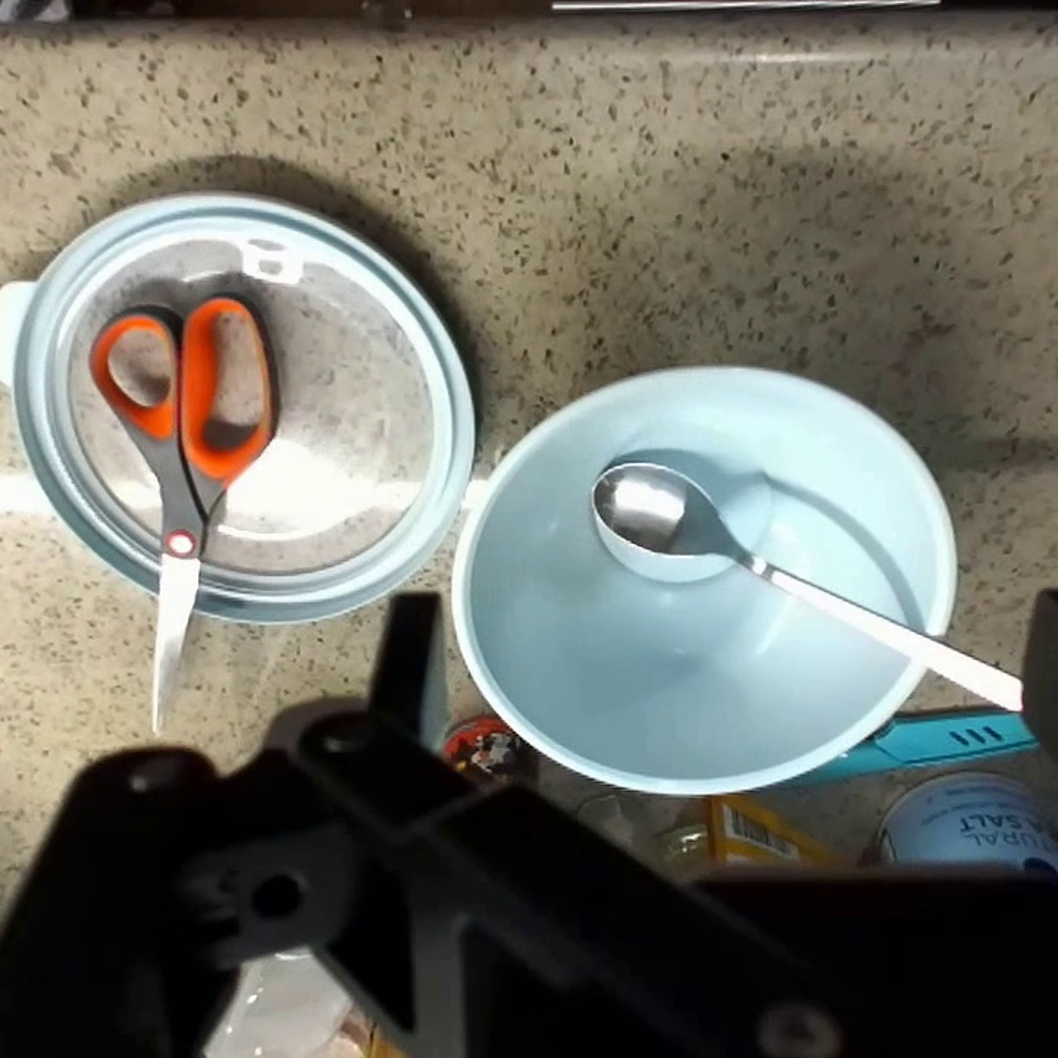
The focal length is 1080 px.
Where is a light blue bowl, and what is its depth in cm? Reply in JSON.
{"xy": [686, 685], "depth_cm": 46.0}
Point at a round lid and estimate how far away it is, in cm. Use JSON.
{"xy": [334, 516], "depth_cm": 47.4}
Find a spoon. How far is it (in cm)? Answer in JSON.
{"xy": [654, 509], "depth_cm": 45.0}
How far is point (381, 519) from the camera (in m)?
0.47
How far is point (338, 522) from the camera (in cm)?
47.5
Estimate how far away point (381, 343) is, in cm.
43.6
